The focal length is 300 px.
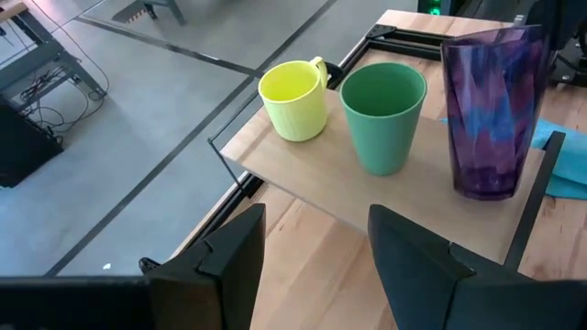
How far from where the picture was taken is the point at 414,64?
0.711 m

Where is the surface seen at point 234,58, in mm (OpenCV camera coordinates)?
(-537, -959, 2599)

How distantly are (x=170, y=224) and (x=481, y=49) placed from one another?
5.772 feet

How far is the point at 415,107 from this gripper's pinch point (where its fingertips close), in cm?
21.6

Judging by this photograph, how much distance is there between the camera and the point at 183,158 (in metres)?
2.004

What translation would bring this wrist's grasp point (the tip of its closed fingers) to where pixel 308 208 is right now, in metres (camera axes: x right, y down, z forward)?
(0.014, 0.057, 0.440)

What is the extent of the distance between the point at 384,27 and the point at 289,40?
1.940m

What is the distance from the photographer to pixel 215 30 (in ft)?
9.825

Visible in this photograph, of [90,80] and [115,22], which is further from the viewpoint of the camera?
[115,22]

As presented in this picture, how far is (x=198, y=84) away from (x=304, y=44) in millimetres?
952

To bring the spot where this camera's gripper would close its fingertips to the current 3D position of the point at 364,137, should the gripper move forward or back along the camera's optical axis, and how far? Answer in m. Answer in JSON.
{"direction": "forward", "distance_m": 0.214}

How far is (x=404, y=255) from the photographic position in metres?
0.080

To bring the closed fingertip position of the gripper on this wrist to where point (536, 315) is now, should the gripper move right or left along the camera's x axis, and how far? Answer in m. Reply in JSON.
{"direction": "right", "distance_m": 0.025}

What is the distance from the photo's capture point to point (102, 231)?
5.908ft

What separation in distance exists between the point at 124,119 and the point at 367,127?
264.0cm

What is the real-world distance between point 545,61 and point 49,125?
11.318ft

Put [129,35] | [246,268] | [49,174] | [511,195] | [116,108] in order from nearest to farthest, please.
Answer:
[246,268] < [511,195] < [49,174] < [116,108] < [129,35]

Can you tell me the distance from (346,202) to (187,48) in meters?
3.027

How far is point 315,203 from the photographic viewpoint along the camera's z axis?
1.273 ft

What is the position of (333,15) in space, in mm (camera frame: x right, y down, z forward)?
(339, -1365, 2647)

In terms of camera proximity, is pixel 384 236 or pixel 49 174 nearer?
pixel 384 236

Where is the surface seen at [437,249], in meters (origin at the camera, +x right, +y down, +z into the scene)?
(0.034, 0.020, 0.071)

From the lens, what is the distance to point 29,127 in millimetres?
2217

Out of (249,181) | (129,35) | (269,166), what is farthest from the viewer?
(129,35)

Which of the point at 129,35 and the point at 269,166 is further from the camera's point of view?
the point at 129,35

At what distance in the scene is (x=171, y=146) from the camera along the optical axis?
211.5cm

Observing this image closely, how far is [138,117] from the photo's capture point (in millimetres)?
2414
